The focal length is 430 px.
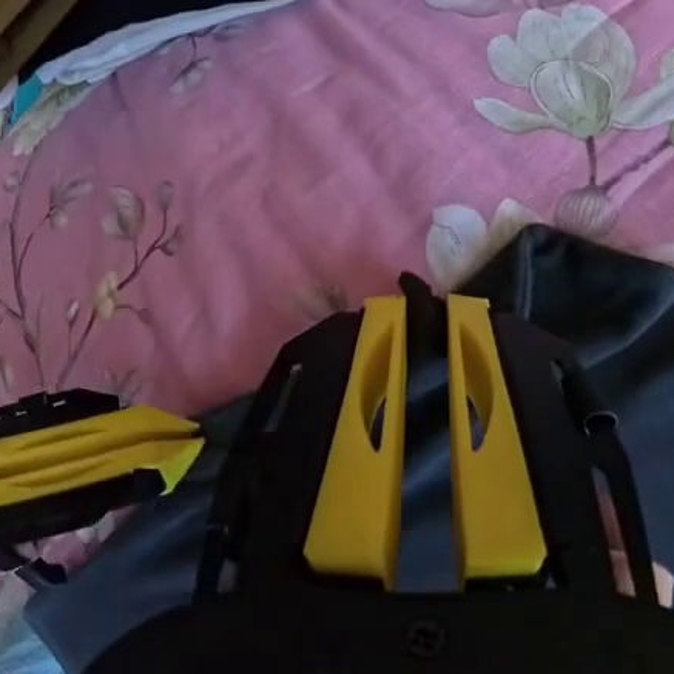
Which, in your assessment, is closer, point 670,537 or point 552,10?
point 670,537

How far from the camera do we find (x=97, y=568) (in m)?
0.241

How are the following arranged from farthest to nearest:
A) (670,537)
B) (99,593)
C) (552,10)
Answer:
(99,593) > (552,10) > (670,537)

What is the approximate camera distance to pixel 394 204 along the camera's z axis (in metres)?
0.195

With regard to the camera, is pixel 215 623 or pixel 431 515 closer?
pixel 215 623

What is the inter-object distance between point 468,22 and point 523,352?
0.199 meters

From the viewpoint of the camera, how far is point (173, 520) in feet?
0.720

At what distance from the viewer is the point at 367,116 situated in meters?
0.204

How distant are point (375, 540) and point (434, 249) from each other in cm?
14.7

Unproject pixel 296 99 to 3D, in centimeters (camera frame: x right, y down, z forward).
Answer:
(-2.7, -13.2, 22.2)

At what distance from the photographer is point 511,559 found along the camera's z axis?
57 millimetres

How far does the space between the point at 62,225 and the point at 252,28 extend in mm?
194

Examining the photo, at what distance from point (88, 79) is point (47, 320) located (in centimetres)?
21.3

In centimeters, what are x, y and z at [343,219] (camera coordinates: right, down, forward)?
(0.2, -5.6, 20.4)

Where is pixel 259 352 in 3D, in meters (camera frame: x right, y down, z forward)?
(-0.038, 0.008, 0.213)

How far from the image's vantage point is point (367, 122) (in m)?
0.204

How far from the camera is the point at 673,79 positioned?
0.465 ft

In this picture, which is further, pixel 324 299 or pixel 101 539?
pixel 101 539

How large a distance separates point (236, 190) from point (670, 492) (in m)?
0.254

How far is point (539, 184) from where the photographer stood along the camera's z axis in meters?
0.170

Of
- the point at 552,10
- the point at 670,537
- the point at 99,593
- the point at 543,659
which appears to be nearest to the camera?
the point at 543,659

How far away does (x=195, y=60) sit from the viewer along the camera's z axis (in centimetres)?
26.0

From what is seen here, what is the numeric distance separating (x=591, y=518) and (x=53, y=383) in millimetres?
318
